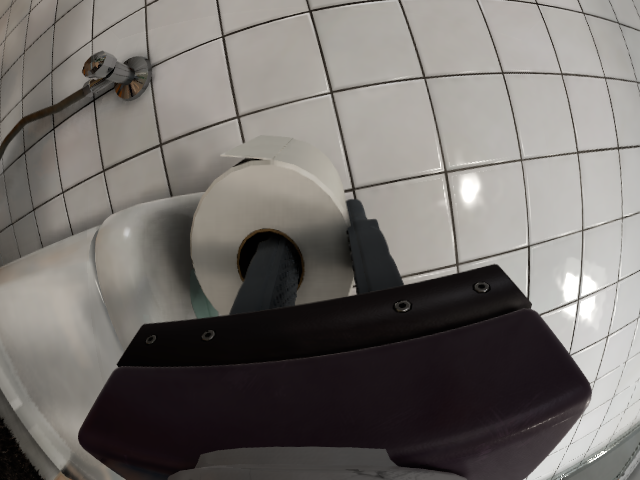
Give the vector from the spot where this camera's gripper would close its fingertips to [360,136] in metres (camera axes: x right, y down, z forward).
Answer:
(0.039, -0.093, 0.097)

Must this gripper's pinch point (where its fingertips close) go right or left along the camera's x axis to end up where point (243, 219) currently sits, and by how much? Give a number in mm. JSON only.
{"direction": "left", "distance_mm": 38}

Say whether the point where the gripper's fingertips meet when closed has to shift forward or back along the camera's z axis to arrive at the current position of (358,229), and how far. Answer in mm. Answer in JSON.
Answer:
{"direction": "back", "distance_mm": 50}

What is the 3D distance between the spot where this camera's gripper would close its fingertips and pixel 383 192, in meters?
0.131

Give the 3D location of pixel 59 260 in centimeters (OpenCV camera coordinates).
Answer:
(-17.0, 1.3, 14.1)

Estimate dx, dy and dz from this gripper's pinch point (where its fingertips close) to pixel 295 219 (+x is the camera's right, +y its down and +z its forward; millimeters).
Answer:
(-13, 0, -45)

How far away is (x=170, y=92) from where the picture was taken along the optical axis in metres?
0.281

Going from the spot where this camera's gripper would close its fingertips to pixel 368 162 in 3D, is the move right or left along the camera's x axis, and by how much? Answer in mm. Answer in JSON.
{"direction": "right", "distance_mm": 47}

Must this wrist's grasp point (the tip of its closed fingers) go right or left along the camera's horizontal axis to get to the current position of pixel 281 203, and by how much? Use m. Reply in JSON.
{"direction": "left", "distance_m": 0.019}

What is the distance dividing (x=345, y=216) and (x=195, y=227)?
7.6cm

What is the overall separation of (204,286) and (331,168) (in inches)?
4.34

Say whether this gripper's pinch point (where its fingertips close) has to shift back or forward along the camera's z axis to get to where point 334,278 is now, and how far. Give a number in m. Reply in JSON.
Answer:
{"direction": "back", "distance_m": 0.031}

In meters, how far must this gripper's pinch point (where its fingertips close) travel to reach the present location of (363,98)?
0.164

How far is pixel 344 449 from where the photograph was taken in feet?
0.118

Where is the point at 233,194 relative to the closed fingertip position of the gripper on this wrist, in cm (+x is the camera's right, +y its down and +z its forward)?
(-4.2, -1.1, -5.1)

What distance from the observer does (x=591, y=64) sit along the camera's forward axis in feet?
0.758

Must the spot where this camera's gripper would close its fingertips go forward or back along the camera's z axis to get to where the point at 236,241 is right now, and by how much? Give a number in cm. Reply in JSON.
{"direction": "back", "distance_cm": 4.0}

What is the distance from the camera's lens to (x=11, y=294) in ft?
0.489

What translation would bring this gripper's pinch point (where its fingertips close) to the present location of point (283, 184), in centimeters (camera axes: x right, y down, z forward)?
(-1.8, -1.5, -5.3)

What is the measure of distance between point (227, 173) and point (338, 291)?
3.27 inches
